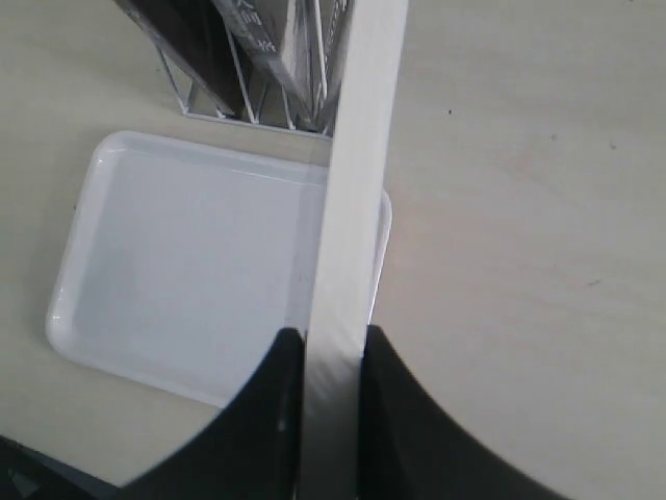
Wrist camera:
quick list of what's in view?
white tray, wire rack with dark items, long white strip, black gripper fingers, pale tabletop
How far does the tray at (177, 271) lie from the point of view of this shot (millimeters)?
418 millimetres.
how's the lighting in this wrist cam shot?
dim and a bit flat
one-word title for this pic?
Tabletop
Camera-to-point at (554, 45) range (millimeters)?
384 millimetres.
